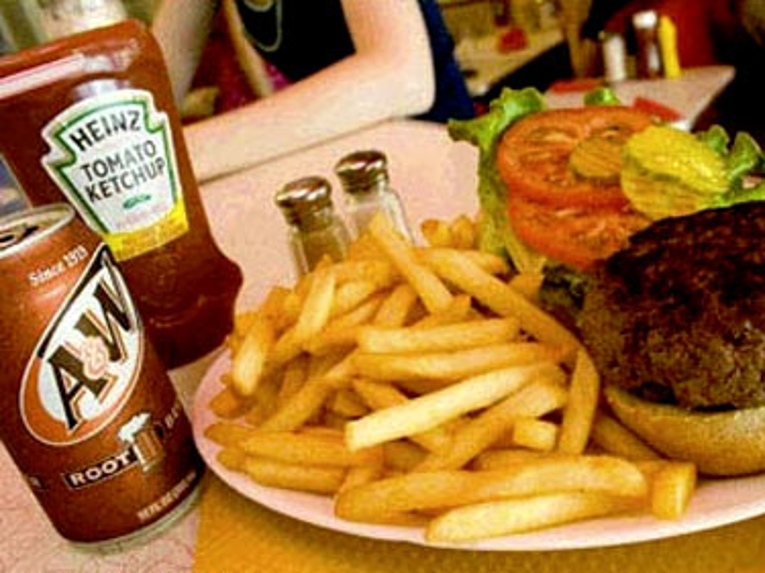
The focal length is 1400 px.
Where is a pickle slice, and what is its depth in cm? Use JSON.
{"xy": [672, 172], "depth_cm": 60.3}
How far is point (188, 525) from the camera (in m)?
0.591
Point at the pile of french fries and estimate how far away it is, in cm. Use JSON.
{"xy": [431, 396], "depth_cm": 54.0}
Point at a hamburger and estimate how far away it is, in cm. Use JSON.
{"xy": [694, 278], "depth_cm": 50.7}
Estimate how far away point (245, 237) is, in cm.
90.4
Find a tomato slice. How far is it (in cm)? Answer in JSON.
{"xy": [553, 153], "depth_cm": 68.1}
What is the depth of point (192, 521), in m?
0.593
